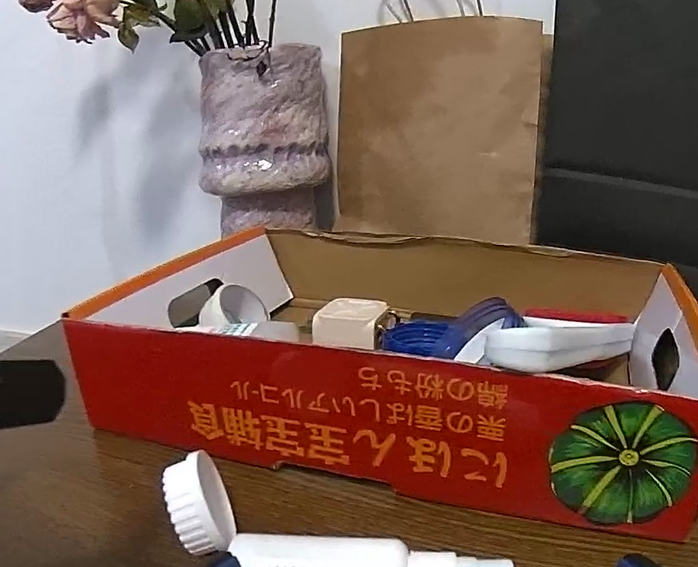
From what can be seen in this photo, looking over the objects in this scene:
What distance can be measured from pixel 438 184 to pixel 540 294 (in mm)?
154

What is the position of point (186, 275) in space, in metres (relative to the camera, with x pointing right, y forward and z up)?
(-0.112, 0.385, 0.009)

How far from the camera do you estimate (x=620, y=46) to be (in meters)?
0.388

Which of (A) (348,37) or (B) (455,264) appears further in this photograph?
(A) (348,37)

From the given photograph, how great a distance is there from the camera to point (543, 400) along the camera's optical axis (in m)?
0.195

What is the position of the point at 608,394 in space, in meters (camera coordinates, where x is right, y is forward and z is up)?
(0.092, 0.184, -0.037)

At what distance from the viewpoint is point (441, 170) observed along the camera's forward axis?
0.506 metres

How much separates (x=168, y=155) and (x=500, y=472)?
64.6 cm

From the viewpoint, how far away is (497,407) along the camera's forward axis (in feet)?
0.665

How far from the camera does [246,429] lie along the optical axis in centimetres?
25.6

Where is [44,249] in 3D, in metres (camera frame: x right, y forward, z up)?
(-0.522, 0.880, 0.087)

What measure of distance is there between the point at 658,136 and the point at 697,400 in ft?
0.966

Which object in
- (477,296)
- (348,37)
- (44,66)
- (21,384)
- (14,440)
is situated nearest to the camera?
(21,384)

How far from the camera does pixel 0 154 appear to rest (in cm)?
87.4

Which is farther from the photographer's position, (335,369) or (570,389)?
(335,369)

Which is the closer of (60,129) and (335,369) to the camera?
(335,369)

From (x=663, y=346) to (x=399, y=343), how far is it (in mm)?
160

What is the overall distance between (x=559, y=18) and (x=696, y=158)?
6.09 inches

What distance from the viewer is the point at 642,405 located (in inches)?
7.08

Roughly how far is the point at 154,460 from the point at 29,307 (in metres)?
0.835

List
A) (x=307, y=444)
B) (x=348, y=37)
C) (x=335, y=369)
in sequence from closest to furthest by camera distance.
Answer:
1. (x=335, y=369)
2. (x=307, y=444)
3. (x=348, y=37)

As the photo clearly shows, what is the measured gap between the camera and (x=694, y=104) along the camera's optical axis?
1.218 feet

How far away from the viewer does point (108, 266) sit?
0.824 metres
